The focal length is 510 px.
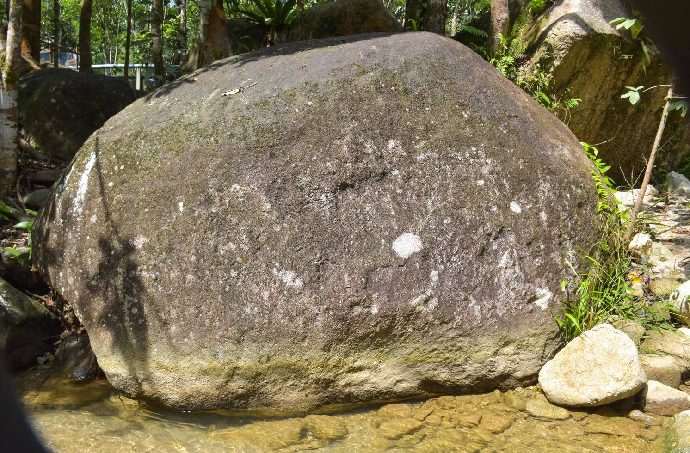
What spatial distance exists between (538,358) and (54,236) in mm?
3254

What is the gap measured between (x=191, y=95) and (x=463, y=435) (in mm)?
2899

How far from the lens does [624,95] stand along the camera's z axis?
385cm

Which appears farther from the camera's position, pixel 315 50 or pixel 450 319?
pixel 315 50

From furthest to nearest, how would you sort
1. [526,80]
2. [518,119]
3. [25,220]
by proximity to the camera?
1. [526,80]
2. [25,220]
3. [518,119]

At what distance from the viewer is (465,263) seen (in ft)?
10.5

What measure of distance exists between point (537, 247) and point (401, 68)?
156cm

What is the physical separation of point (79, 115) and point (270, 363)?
476 cm

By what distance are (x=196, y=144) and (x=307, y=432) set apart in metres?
1.94

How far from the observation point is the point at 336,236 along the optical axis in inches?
125

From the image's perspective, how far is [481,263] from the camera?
3.22 meters

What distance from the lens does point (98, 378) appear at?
11.6ft

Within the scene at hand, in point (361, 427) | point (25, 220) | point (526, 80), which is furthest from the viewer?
point (526, 80)

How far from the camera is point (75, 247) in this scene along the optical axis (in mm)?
3277

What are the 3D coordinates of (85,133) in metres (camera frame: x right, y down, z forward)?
(-3.14, -1.12, 6.18)

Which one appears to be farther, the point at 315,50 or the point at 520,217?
the point at 315,50

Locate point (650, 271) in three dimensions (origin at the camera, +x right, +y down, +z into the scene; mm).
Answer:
(2464, 364, 4117)

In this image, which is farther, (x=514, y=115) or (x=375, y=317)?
(x=514, y=115)

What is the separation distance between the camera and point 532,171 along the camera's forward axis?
342 cm

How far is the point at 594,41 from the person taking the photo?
17.1 ft

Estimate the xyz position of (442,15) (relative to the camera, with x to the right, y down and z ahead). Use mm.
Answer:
(1151, -2485, 6008)

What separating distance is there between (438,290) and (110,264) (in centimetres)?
204

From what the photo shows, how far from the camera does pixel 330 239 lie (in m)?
3.16
